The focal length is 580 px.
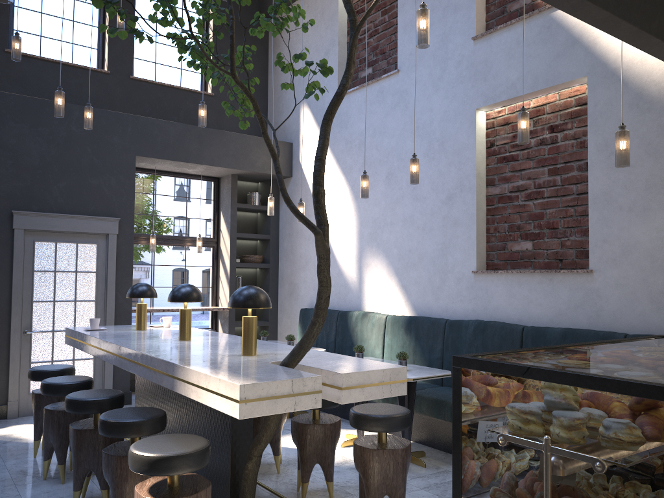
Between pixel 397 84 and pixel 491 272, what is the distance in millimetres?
2541

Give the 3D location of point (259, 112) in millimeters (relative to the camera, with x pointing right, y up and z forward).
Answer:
(-358, 697, 2823)

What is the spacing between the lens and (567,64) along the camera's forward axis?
4.86 metres

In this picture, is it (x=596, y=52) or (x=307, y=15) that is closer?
(x=596, y=52)

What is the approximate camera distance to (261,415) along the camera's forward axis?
8.32 ft

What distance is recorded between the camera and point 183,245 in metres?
8.12

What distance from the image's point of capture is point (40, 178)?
638cm

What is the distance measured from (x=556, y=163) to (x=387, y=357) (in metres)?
2.65

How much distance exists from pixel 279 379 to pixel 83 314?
15.7 feet

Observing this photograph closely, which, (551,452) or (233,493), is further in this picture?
(233,493)

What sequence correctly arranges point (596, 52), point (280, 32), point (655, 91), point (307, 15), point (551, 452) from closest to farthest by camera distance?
1. point (551, 452)
2. point (280, 32)
3. point (655, 91)
4. point (596, 52)
5. point (307, 15)

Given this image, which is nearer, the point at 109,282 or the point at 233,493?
the point at 233,493

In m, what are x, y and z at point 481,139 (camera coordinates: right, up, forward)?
(1.47, 1.14, 5.67)

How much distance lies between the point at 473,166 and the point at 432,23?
5.68 ft

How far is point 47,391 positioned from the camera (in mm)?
4197

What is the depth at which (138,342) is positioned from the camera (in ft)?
13.4

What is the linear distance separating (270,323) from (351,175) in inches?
103

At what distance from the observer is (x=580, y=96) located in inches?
193

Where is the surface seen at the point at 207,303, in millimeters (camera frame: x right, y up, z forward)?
(-1796, -714, 8317)

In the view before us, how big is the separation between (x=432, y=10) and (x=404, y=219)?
2259 mm

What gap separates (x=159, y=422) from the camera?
3215 mm

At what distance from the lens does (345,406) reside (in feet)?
20.5

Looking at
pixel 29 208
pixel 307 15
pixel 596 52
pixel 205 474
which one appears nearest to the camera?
pixel 205 474
